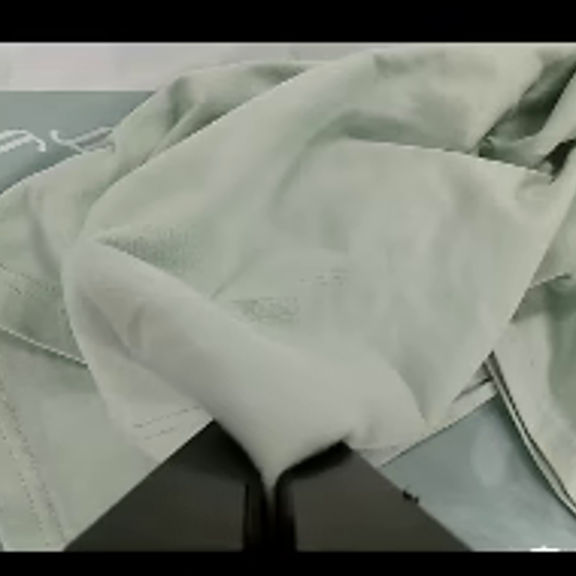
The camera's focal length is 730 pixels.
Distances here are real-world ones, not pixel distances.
* **the spot at 4,525 ↔ the spot at 37,341 distance:** 70 mm.
* **camera depth of the spot at 77,147:** 285 mm.
* **lens-to-spot at 37,341 distance:** 270 mm.
* **camera depth of the spot at 59,519:** 275 mm.
* **the spot at 28,289 z-depth:** 269 mm.
* **the spot at 37,353 distance from the spot at 28,289:** 25 mm.
